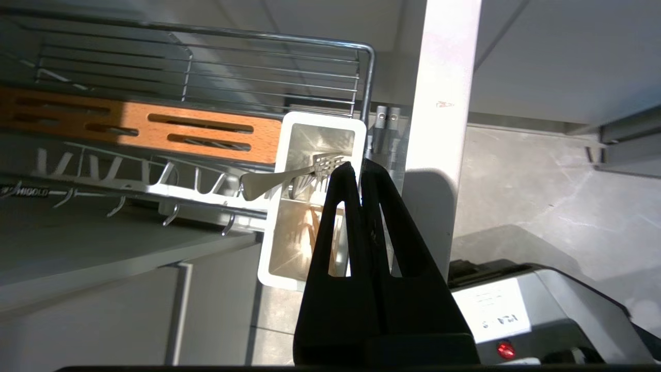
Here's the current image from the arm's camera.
Q1. Tell me if the surface at (x=478, y=298) is beyond 130 centimetres from the camera. (Y/N)
A1. N

Q2. distance from camera to the surface at (x=398, y=220), in cm? Tell me briefly.
A2. Maybe 10.9 centimetres.

Q3. The surface at (x=586, y=319) to the surface at (x=444, y=296), how far, in cm? Tell me briefly.
A3. About 65.3 centimetres.

Q4. What distance is the surface at (x=471, y=294) from the camera at, in cm? Tell me briefly.
A4. Depth: 61.6 centimetres.

